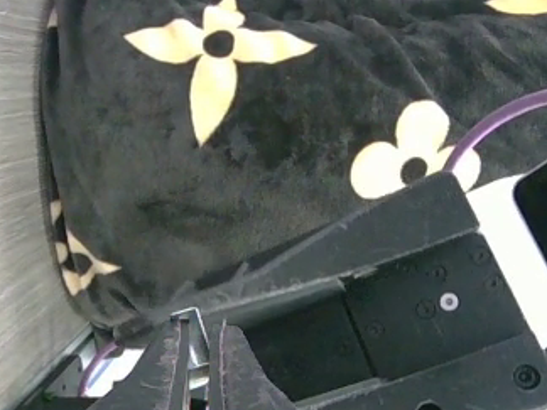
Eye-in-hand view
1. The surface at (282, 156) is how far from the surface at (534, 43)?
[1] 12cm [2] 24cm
2
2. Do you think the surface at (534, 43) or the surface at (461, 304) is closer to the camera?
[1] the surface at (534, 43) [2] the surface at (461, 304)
2
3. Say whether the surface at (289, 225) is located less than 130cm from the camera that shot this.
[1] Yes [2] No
1
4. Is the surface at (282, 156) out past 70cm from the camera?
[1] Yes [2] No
2
